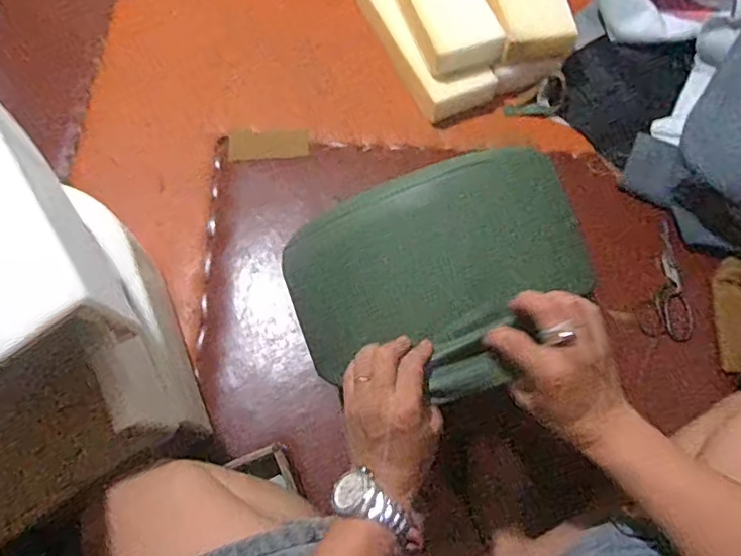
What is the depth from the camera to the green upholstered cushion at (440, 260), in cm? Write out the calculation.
Edges: (301, 332), (582, 234)
Real size across the view ≈ 35.0 cm
Size in pixels = √((582 - 301)² + (332 - 234)²) = 298 px
Focal length ≈ 570 px
Distance from the camera = focal length × real size / size in pixels = 570 × 35.0 / 298 = 66.9 cm
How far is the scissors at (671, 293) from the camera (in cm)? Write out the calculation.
Edges: (669, 225), (644, 333)
Real size across the view ≈ 18.0 cm
Size in pixels = √((669 - 644)² + (333 - 225)²) = 111 px
Distance from the camera = focal length × real size / size in pixels = 570 × 18.0 / 111 = 92.4 cm
